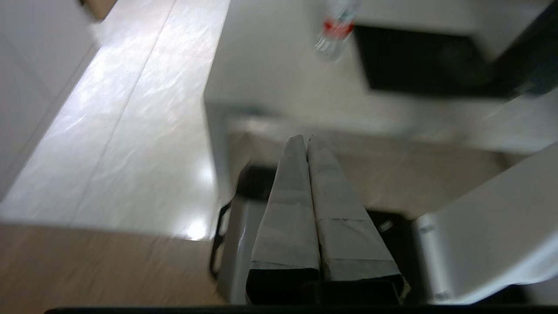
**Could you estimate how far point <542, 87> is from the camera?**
2.2 feet

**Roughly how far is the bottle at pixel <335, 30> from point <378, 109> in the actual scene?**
0.6 feet

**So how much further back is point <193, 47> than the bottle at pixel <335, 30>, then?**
4.3 feet

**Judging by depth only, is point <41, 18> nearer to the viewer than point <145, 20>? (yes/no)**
Yes

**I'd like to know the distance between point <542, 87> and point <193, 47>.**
6.0 feet

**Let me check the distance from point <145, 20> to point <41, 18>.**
2.5 feet

